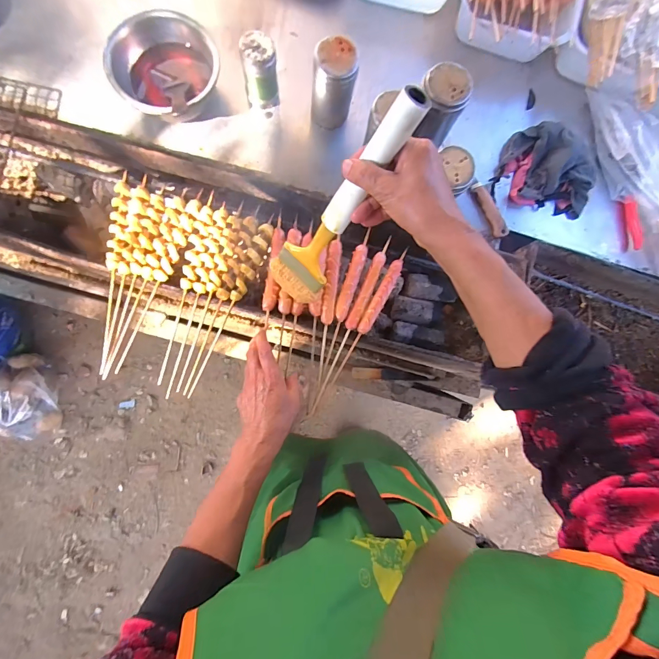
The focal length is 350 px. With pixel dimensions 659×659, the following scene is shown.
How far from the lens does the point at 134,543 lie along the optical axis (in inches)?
45.37

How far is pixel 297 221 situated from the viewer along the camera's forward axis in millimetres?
523

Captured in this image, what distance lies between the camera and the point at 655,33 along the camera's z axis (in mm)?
531

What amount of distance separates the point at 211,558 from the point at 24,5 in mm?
834

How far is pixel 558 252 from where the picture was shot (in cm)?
57.3

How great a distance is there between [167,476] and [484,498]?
1140 mm

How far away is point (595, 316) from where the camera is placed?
63.7cm

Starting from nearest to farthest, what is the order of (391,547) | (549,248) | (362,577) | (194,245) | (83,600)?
(362,577), (391,547), (194,245), (549,248), (83,600)

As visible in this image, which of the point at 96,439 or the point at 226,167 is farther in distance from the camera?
the point at 96,439

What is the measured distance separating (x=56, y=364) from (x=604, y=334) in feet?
5.04

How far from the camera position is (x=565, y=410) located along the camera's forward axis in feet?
0.84

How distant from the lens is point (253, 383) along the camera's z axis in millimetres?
463

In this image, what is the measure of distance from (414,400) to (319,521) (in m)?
0.45

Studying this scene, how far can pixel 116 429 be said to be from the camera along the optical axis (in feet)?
3.89

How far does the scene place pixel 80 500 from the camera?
1.15 m

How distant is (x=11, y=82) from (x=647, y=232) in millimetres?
1067

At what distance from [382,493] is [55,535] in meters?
1.26

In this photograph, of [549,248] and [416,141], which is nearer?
[416,141]

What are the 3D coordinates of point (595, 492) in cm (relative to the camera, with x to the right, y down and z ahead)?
(17.8, 10.9, 23.1)

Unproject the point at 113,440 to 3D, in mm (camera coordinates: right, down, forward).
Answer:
(-734, 377, 1179)

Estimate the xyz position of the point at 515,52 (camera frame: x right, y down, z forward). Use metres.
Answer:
(0.287, -0.427, 0.534)

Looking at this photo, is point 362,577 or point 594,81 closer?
point 362,577

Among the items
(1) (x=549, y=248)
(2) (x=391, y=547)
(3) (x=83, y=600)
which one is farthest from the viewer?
(3) (x=83, y=600)
